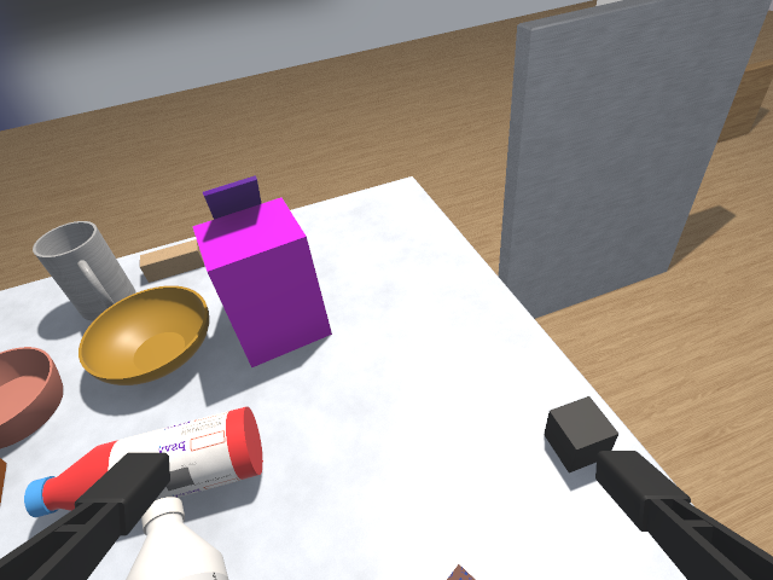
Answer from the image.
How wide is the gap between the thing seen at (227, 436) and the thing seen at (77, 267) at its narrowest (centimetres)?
19.6
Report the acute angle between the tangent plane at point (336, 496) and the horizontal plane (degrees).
0
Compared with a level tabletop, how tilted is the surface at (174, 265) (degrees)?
90
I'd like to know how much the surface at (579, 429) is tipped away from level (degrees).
0
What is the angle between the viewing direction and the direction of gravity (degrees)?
47
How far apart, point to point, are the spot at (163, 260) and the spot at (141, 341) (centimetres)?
12.4
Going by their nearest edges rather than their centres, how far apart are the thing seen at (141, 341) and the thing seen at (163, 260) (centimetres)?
7.2
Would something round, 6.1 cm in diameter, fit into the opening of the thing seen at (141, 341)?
Yes
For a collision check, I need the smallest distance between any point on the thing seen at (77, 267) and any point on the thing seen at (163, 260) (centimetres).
1.9
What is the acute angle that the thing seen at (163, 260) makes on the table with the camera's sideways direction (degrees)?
20
